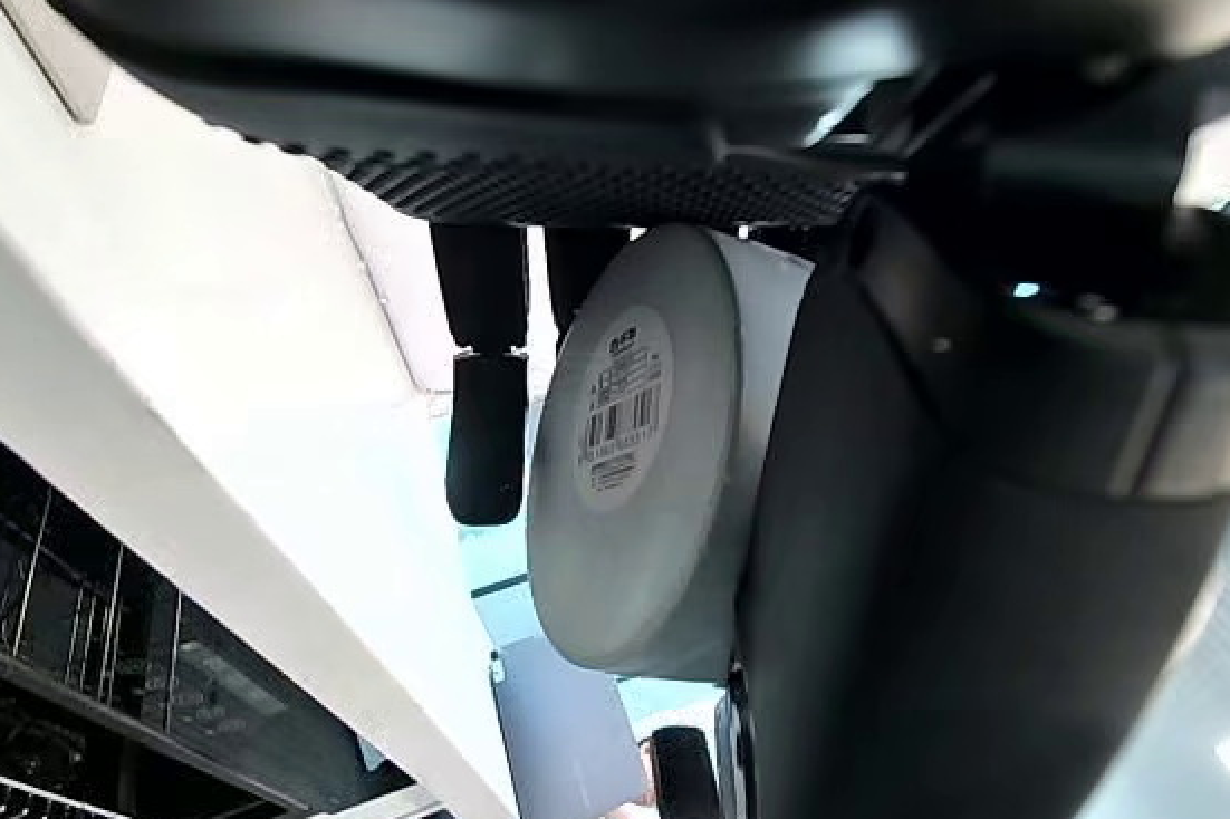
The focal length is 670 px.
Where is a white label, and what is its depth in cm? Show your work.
Pixel: (632, 364)
Opposite edges: (607, 509), (641, 306)
Size in pixels = √((641 − 607)² + (509 − 306)²) = 206 px
Physical size ≈ 2.9 cm
Depth = focal length × physical size ÷ size in pixels = 670 × 2.9 ÷ 206 = 9.4 cm
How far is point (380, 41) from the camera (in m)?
0.04
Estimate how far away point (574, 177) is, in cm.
8.3
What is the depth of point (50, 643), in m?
0.31
